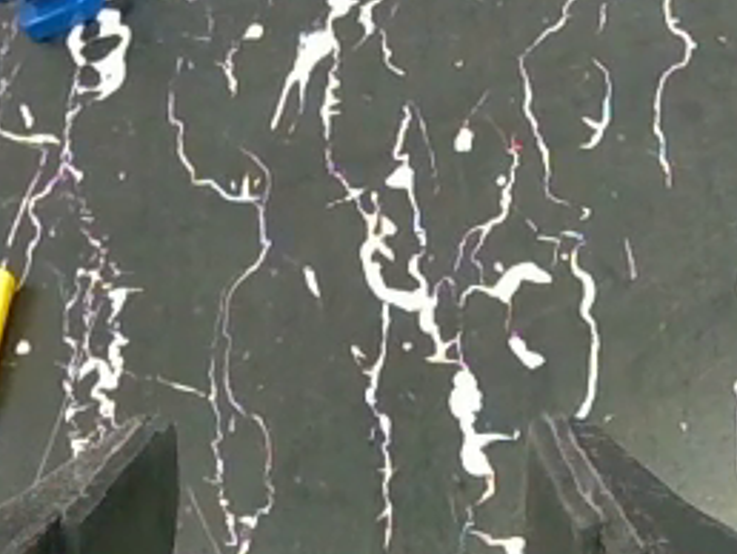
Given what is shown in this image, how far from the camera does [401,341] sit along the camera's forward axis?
306 millimetres

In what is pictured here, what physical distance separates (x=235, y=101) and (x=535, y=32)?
0.324 ft

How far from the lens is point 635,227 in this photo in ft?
0.954

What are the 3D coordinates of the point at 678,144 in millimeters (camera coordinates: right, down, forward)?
(82, -35, 294)

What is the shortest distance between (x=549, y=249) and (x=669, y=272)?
33 mm

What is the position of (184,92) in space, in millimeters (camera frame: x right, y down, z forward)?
(-60, -60, 373)

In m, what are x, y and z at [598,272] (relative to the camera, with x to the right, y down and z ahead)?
(0.060, -0.001, 0.290)

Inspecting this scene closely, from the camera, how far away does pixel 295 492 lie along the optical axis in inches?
11.89

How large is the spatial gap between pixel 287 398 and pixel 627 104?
124 millimetres

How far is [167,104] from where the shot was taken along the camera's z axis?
14.73 inches

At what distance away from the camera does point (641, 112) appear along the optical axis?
11.90 inches

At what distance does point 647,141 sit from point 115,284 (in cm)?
16.7

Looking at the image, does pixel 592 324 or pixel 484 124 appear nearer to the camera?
pixel 592 324

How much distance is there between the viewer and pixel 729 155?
0.942 feet

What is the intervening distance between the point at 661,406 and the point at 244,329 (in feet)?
0.404

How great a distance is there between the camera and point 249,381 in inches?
12.64

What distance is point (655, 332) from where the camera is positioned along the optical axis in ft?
0.911

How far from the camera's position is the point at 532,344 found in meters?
0.290

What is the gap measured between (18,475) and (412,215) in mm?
143
